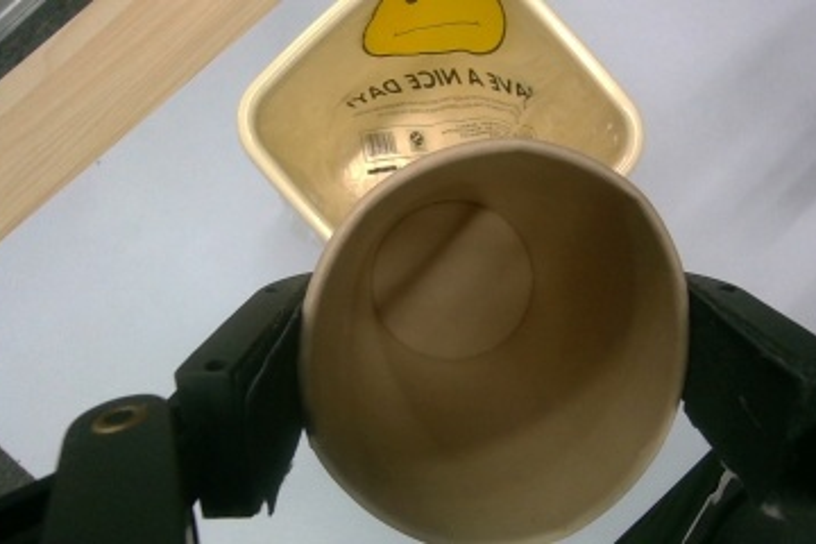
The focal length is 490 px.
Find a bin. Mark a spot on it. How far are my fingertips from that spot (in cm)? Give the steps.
Where the fingertips would meet: pixel (488, 304), depth ≈ 11.4 cm
Bin: pixel (307, 125), depth ≈ 30.0 cm
Ahead = object depth − fingertip depth = 30.0 − 11.4 = 18.6 cm
Right of the fingertips ≈ -9.5 cm
Down from the fingertips ≈ -9.7 cm
Straight-line distance = √(ahead² + right² + down²) = √(18.6² + (-9.5)² + (-9.7)²) = 23.0 cm
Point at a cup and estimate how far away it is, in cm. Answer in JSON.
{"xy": [493, 341], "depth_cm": 15.8}
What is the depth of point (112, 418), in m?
0.062
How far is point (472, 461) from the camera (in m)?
0.097
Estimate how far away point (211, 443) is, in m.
0.063
